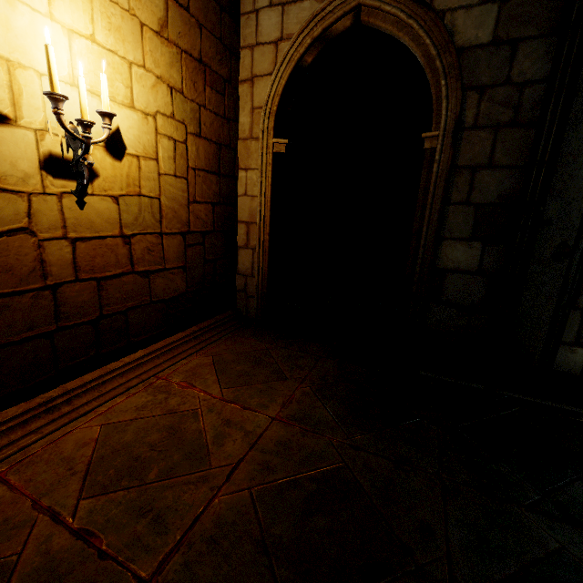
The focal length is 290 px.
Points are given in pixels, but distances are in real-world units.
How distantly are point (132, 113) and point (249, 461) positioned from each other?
2.95m

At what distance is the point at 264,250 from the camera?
4.13m

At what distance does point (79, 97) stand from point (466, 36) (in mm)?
3400

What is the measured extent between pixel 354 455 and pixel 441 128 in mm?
3173

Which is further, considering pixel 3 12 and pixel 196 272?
pixel 196 272

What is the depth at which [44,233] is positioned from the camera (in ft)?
6.79

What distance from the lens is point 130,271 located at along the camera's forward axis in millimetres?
2748

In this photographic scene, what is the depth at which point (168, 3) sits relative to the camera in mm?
2682

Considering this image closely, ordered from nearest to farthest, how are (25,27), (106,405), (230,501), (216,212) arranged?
(230,501)
(25,27)
(106,405)
(216,212)

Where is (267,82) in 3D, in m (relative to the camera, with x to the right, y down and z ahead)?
(-0.30, -2.60, 3.62)

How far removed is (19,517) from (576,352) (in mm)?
4580

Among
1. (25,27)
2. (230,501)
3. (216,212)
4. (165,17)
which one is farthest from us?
(216,212)

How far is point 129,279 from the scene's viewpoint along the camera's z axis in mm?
2748

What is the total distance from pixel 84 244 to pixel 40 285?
1.41ft

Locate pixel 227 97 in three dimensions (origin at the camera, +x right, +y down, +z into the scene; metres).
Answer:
(-0.79, -2.40, 3.59)

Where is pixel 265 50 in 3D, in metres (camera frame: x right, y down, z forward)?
(-0.32, -2.93, 3.54)

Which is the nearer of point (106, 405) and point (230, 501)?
point (230, 501)

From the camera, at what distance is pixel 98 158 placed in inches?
91.8

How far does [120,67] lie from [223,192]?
162 cm

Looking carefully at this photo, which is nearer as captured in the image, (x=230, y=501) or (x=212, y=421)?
(x=230, y=501)

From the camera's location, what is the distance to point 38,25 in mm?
1869

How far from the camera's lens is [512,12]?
103 inches

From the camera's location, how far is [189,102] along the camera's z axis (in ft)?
10.1
